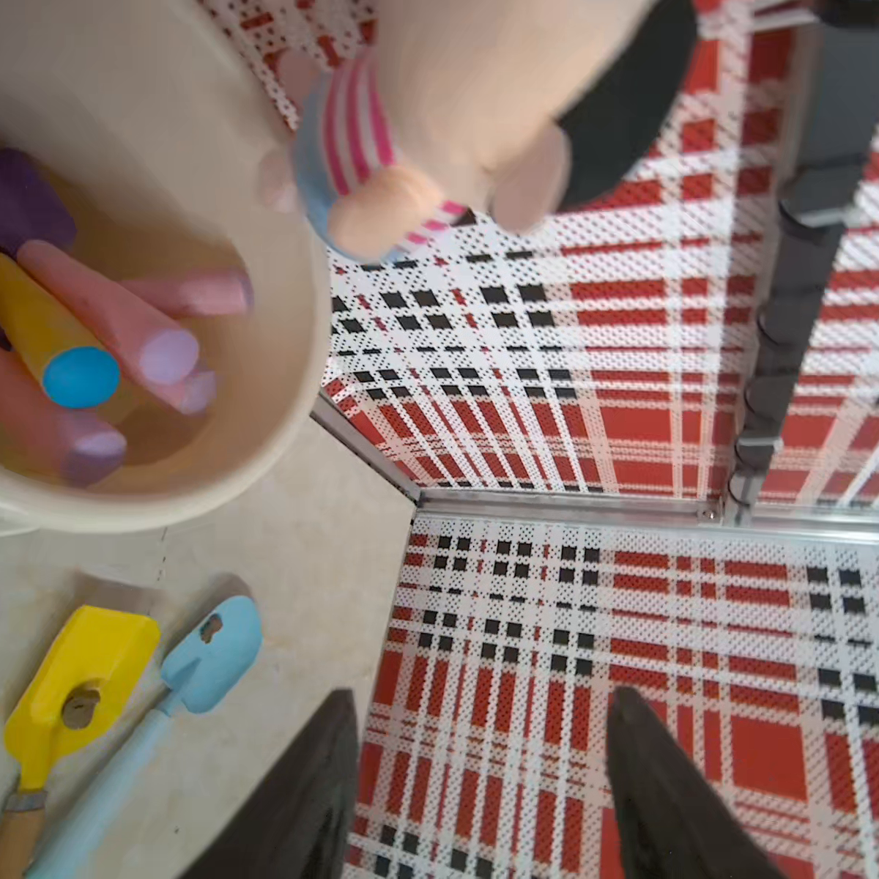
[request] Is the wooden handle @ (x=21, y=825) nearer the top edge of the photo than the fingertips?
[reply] No.
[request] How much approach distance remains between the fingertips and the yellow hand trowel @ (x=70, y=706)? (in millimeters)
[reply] 152 mm.
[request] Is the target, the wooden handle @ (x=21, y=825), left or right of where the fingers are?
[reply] Should be left.
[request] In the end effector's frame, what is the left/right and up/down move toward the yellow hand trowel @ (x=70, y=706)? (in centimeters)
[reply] Move 27.0 cm to the left and 20.8 cm down.
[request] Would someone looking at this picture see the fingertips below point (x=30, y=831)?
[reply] No.
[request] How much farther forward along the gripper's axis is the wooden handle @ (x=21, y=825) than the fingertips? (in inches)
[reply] Approximately 4.0 in.
